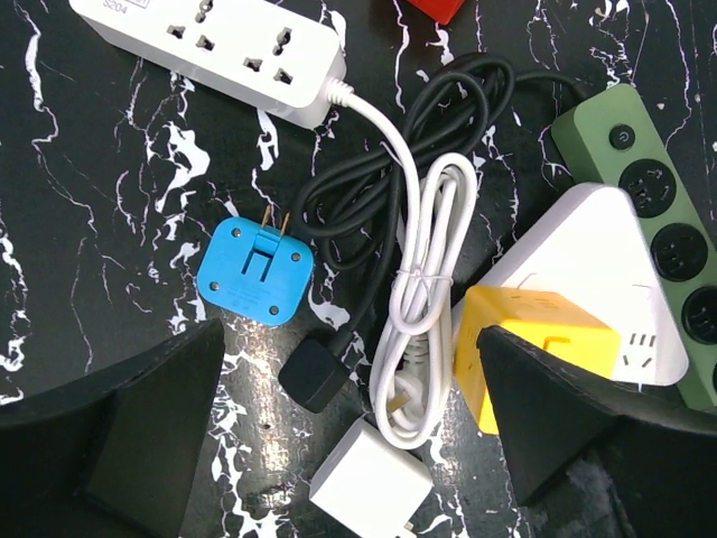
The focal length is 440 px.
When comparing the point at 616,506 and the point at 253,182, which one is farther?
the point at 253,182

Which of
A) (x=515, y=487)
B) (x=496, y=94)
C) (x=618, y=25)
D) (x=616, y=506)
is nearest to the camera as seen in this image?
(x=616, y=506)

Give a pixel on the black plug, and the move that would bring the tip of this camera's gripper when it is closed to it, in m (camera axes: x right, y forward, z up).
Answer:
(316,376), offset (-0.023, 0.104, -0.040)

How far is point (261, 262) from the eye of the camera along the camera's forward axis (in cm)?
27.1

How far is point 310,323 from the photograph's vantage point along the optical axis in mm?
289

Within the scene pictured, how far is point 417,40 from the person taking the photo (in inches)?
11.41

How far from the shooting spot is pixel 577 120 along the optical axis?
0.266 m

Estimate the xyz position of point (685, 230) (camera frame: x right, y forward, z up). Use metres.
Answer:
(0.202, 0.269, 0.027)

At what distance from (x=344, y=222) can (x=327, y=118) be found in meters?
0.081

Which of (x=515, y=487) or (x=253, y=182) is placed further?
(x=253, y=182)

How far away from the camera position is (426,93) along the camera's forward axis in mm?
253

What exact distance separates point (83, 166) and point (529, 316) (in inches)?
11.17

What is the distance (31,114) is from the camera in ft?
0.913

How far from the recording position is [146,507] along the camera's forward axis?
0.093m

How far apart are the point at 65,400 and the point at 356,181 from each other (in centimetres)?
21.4

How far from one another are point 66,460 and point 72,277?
0.257 m

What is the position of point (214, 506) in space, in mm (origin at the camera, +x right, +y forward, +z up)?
(-97, 287, -155)

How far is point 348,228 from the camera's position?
0.254 meters
